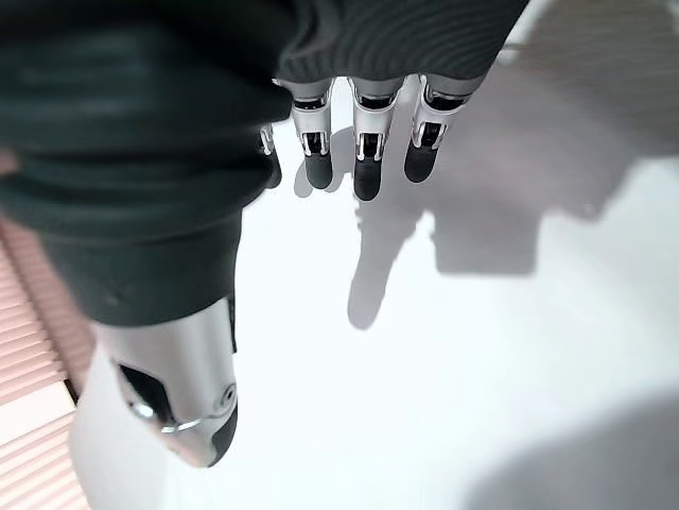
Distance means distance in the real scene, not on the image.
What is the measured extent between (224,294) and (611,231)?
0.648ft

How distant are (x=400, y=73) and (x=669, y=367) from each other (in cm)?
18.6

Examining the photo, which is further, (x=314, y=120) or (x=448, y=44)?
(x=314, y=120)

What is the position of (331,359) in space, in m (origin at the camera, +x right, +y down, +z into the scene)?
(0.006, 0.068, 0.259)

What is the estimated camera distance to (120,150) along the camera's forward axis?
0.150ft

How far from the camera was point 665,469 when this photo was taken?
153 mm

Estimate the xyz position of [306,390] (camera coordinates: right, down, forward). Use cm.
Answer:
(-1.4, 9.7, 27.2)

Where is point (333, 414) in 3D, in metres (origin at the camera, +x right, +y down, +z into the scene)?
(0.008, 0.110, 0.256)

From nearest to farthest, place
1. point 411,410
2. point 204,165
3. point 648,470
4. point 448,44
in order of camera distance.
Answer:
point 204,165 → point 448,44 → point 648,470 → point 411,410

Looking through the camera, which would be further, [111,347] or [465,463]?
[465,463]

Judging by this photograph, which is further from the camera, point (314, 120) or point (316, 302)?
point (316, 302)

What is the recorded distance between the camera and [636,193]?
0.546 feet

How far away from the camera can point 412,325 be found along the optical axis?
0.226 metres

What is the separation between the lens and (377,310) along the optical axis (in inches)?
9.44

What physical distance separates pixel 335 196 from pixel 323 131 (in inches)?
3.70

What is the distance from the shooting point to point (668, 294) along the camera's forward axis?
0.157 m

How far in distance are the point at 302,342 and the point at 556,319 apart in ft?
0.573

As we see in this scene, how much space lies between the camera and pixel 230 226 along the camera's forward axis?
0.204 ft

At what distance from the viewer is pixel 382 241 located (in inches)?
9.40

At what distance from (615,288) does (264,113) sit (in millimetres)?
197

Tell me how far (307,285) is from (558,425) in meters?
0.183

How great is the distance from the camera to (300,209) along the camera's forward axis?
0.280 metres

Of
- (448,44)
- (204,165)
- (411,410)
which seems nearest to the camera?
(204,165)
